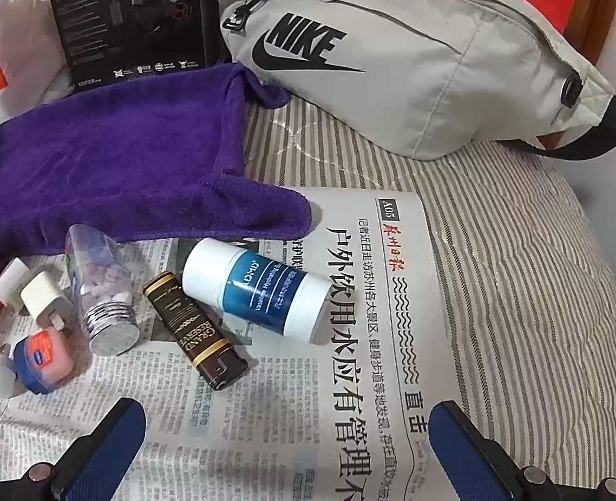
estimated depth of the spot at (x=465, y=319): 0.197 m
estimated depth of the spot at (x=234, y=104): 0.269 m
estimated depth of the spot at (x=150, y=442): 0.129 m
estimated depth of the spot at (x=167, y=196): 0.190 m
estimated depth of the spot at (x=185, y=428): 0.139 m
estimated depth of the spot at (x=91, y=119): 0.309 m
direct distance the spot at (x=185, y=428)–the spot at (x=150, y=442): 0.020 m
